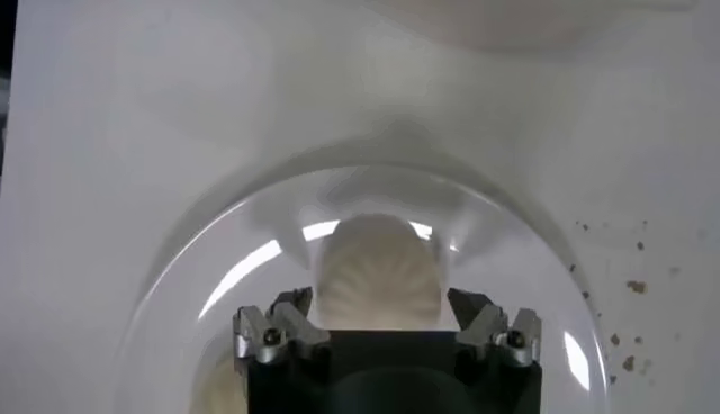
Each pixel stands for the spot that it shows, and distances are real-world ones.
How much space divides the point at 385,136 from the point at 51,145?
8.84 inches

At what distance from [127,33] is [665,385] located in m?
0.456

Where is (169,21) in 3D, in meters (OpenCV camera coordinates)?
(-0.133, -0.127, 0.248)

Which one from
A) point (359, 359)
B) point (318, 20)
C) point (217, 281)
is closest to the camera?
point (359, 359)

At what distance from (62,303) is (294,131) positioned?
19.3cm

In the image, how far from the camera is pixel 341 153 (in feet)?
0.835

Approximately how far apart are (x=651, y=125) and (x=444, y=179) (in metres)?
0.170

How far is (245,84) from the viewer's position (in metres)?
0.251

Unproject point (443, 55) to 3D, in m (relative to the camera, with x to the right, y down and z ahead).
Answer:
(0.056, -0.108, 0.259)

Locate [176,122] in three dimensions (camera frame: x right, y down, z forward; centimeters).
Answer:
(-12.7, -5.9, 24.8)

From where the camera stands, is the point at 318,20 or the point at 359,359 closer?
the point at 359,359

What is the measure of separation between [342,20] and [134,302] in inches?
9.39

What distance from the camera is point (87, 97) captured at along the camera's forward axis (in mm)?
245

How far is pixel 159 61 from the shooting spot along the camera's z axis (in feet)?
0.813

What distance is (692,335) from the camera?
0.271 m

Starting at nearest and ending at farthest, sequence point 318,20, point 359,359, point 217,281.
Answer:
point 359,359
point 217,281
point 318,20

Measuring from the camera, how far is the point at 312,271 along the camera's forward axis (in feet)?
0.792

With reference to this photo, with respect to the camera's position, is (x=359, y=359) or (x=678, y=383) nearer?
(x=359, y=359)

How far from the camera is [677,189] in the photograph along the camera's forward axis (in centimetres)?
27.0

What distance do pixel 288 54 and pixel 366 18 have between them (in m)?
0.060

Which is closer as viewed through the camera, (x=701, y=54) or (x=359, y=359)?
(x=359, y=359)

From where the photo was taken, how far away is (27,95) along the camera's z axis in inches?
9.59

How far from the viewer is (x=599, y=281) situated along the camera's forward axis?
0.873 feet
